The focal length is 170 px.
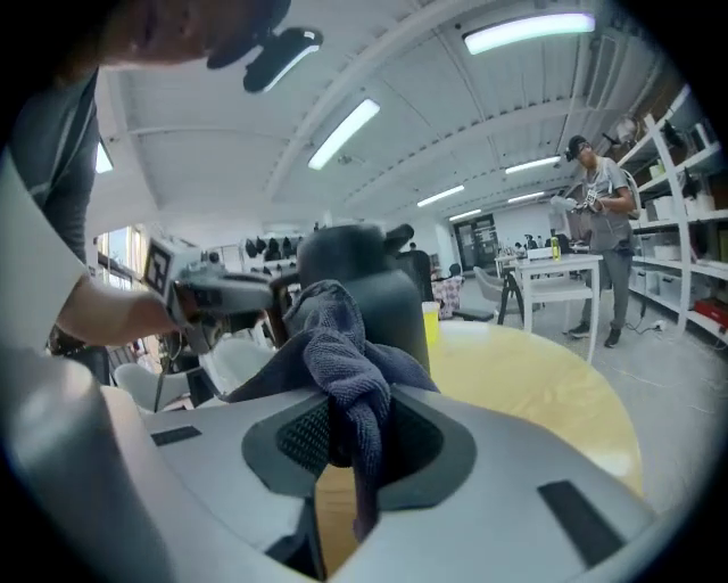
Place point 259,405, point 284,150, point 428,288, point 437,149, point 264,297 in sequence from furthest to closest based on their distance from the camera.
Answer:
1. point 437,149
2. point 284,150
3. point 428,288
4. point 264,297
5. point 259,405

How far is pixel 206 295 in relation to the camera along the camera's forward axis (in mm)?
149

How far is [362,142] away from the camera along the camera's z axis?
208.3 cm

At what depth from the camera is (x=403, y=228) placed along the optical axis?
995 mm

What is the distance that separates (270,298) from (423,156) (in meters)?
3.584

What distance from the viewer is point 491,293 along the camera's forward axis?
3.967ft

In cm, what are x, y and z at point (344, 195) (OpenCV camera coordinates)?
(-46.6, -234.9, 359.7)

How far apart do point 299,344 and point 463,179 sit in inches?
208.47

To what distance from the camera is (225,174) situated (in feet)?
6.012

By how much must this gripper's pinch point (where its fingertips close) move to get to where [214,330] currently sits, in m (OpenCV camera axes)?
(-0.190, -0.009, 0.074)

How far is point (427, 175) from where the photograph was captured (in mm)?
3304

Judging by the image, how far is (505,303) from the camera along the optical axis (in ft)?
3.614

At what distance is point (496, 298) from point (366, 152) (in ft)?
9.294

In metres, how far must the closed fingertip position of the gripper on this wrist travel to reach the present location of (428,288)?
0.999

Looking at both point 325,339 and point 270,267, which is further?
point 270,267

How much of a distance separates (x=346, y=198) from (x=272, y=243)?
2299 mm

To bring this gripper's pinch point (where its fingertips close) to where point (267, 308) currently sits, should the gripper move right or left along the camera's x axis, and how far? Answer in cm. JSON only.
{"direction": "left", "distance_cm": 9.8}

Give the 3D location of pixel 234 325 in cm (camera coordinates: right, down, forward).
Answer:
(-19.1, 4.1, 21.6)

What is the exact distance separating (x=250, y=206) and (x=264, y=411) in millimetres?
4099

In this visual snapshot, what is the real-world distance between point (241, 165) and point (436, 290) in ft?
10.874

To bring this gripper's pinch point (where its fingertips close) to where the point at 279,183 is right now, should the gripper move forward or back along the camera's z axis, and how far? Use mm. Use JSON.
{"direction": "forward", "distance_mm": 2210}

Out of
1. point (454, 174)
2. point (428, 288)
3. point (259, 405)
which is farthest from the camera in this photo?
point (454, 174)

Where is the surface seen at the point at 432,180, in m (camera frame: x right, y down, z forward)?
(1.665, -2.836, 3.533)

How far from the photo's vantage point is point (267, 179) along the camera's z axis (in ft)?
7.674

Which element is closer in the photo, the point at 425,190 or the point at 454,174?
the point at 454,174

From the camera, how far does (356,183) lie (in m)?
3.249

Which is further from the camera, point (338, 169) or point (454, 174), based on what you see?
point (454, 174)
